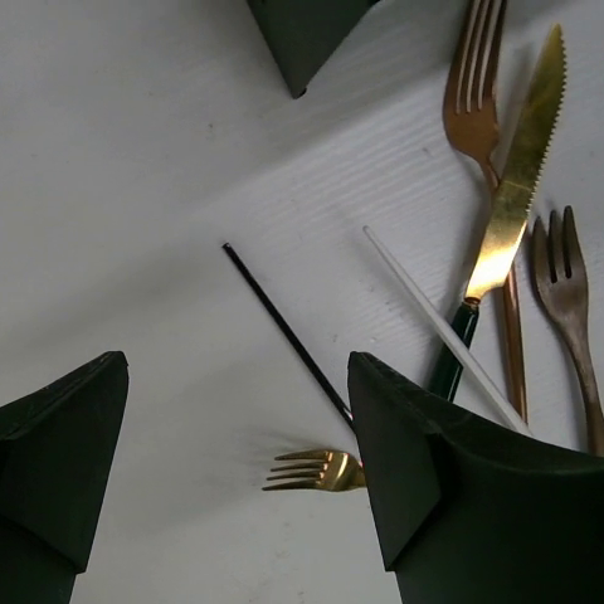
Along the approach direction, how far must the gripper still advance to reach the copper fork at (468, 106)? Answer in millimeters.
Roughly 110 millimeters ahead of the tips.
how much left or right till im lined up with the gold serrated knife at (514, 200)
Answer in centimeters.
11.7 centimeters to the right, roughly.
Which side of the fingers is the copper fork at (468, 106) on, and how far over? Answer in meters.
Something like 0.095 meters to the right.
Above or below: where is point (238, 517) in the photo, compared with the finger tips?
In the photo, point (238, 517) is below the finger tips.
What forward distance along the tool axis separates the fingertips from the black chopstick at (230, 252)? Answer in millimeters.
77 millimeters from the fingertips.
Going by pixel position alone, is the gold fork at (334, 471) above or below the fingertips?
The gold fork at (334, 471) appears below the fingertips in the image.
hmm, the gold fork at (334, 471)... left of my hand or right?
Confirmed: right.
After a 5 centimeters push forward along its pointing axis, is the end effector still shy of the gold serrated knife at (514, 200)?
Yes
